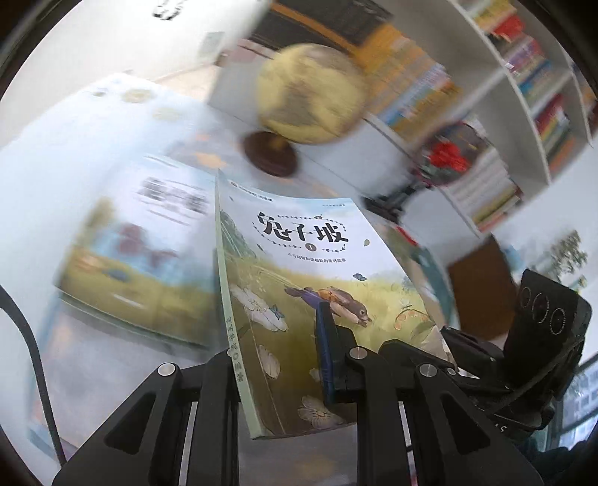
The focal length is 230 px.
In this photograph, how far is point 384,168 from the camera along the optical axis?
1.831 feet

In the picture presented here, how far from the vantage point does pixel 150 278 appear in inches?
7.63

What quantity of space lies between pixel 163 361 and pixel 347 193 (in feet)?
1.745

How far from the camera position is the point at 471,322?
62.8cm

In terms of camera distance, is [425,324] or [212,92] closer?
[425,324]

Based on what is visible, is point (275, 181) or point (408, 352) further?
point (275, 181)

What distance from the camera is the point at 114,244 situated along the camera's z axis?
185 mm

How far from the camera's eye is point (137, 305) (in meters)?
0.176

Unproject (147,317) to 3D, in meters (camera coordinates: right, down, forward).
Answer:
(-0.141, 0.065, 0.178)

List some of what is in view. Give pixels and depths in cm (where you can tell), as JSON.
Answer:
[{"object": "bookshelf", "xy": [523, 112]}, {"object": "rabbit book", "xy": [299, 299]}, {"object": "globe", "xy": [310, 93], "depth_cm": 27.3}]

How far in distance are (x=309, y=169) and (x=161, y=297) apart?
0.435 metres

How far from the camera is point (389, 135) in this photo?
485 mm

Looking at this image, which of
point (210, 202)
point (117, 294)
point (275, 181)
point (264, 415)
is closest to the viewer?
point (264, 415)

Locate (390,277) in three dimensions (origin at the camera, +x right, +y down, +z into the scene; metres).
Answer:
(0.080, 0.025, 0.184)

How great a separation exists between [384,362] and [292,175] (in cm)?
44.0

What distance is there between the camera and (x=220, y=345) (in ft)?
0.724

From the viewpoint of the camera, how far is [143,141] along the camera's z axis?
0.296 m

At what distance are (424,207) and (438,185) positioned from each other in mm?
106
